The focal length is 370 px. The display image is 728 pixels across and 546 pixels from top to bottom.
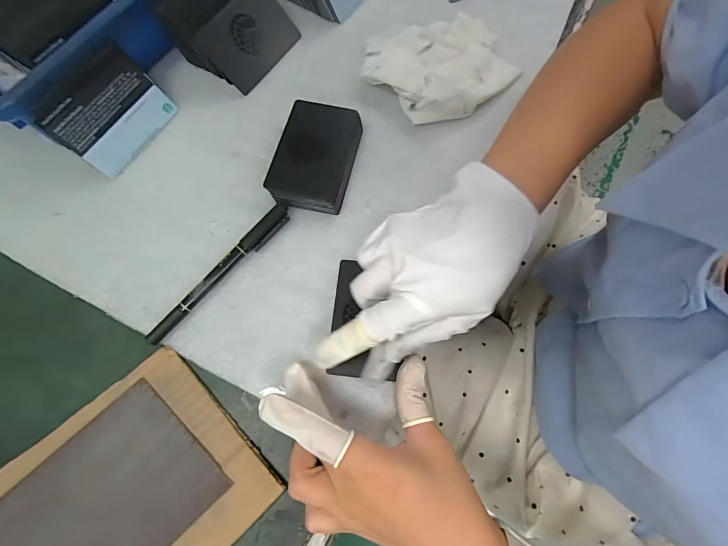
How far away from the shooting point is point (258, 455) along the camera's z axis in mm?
245

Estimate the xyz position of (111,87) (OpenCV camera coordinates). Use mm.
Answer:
(-203, -149, 299)

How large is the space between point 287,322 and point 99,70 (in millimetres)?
248

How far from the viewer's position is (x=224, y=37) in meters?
0.321

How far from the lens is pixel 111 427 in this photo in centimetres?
24.8

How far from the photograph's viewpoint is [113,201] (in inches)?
12.02

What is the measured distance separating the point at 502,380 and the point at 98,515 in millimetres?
346

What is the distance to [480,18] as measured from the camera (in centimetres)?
34.8

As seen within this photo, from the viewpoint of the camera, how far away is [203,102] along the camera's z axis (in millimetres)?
337

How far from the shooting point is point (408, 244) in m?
0.225

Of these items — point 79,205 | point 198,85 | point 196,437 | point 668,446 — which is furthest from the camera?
point 198,85

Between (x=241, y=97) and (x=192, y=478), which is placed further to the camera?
(x=241, y=97)

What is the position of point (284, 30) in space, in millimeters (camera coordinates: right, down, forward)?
(-74, -224, 345)

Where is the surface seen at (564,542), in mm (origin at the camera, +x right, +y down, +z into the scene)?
(189, 253, 351)

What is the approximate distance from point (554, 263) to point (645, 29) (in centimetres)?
21.6

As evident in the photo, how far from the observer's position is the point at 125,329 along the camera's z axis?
0.900ft

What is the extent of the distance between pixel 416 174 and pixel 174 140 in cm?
21.1

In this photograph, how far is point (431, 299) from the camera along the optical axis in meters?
0.212

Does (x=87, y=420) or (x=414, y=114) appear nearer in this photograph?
(x=87, y=420)

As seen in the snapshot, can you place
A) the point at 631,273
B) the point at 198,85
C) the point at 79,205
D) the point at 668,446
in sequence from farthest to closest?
1. the point at 198,85
2. the point at 79,205
3. the point at 631,273
4. the point at 668,446

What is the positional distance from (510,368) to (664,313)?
20.8cm

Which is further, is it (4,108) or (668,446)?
(4,108)

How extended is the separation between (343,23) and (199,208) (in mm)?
227
